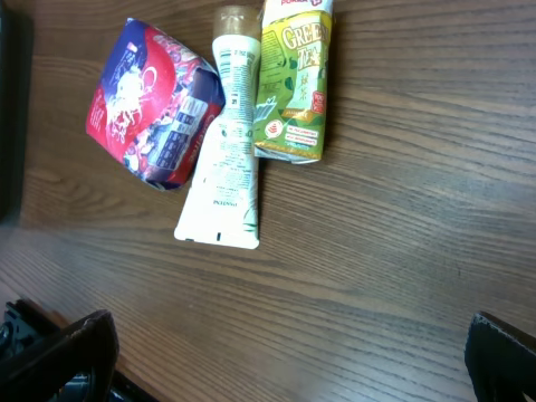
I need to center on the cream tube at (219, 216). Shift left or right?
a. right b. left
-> b
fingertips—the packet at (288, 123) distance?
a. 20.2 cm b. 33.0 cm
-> a
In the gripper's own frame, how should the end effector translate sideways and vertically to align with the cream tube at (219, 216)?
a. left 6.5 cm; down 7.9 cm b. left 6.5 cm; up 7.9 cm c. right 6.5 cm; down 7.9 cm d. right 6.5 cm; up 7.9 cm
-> a
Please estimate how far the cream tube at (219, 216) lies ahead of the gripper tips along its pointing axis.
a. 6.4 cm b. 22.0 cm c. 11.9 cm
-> b
